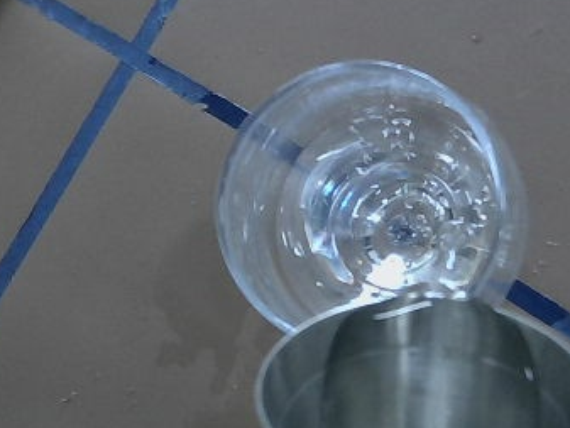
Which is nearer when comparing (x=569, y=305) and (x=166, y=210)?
(x=569, y=305)

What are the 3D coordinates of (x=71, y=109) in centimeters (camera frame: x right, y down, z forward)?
(-10.6, -5.2, 40.3)

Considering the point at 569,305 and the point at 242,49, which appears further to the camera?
the point at 242,49

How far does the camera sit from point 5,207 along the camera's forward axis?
0.41 meters

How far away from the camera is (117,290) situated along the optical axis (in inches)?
15.41

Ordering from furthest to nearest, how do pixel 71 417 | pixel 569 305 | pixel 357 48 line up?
pixel 71 417 > pixel 357 48 > pixel 569 305

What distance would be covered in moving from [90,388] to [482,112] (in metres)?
0.23

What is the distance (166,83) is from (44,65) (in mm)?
66

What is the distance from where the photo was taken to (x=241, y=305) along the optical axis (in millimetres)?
376

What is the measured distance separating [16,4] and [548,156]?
27.6 cm

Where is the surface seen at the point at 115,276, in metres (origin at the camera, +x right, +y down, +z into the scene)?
(-0.082, 0.030, 0.392)

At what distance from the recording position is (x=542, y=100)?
347 mm

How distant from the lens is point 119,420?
1.270 feet

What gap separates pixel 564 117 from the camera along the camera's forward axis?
0.34 metres

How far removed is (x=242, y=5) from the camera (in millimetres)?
384

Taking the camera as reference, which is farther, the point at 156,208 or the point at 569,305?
the point at 156,208

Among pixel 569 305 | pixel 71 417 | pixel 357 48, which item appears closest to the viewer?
pixel 569 305

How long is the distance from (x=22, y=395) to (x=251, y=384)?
0.12 m

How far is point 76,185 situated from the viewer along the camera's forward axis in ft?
1.31

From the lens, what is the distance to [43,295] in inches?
15.77

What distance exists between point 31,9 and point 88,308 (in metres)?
0.15

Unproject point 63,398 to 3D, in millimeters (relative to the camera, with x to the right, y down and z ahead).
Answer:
(-107, 90, 395)

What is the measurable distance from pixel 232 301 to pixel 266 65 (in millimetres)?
114
